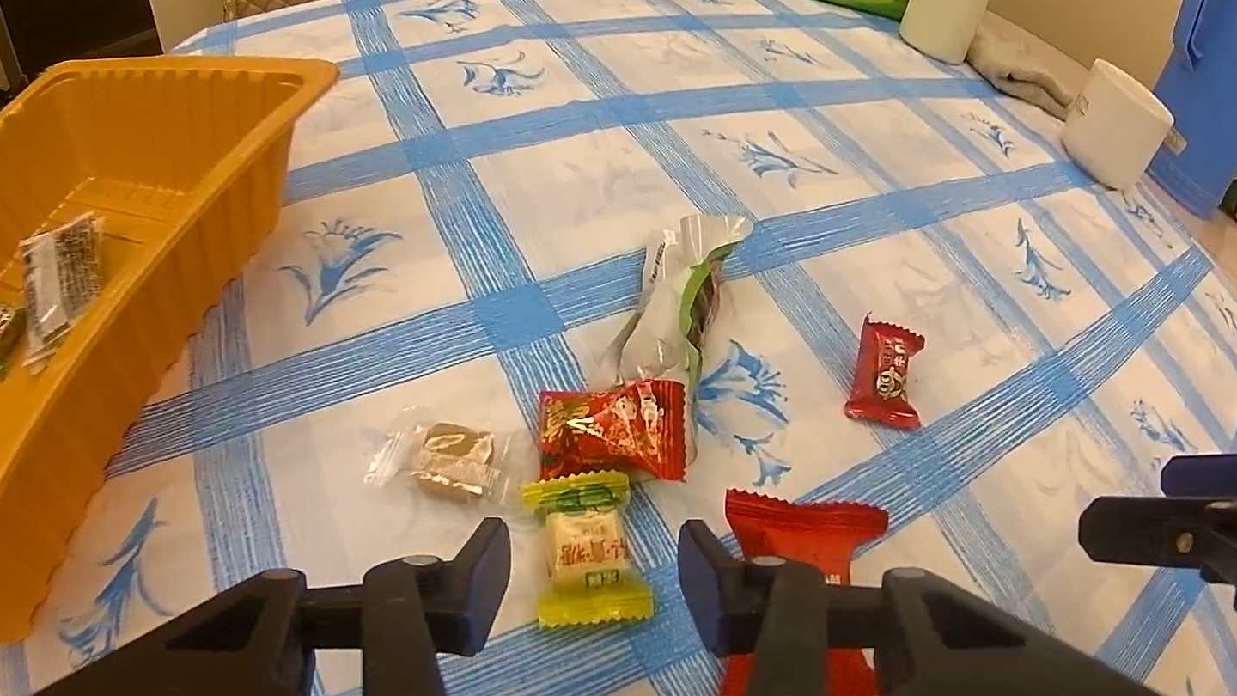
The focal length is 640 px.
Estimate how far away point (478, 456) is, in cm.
19.0
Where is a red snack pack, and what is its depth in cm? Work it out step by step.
Position in the image: (613, 435)
Edges: (539, 429), (687, 429)
Apparent size = 687 - 539 = 148 px
Physical size ≈ 4.5 cm
Depth = focal length · physical size / apparent size = 640 · 4.5 / 148 = 19.5 cm
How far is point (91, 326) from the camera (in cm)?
13.6
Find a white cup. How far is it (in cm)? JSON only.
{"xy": [1116, 121], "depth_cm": 34.2}
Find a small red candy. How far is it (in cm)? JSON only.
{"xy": [886, 375], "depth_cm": 21.8}
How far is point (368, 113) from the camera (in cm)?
31.4
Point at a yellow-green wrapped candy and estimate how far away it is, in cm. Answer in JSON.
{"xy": [588, 555], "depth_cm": 17.4}
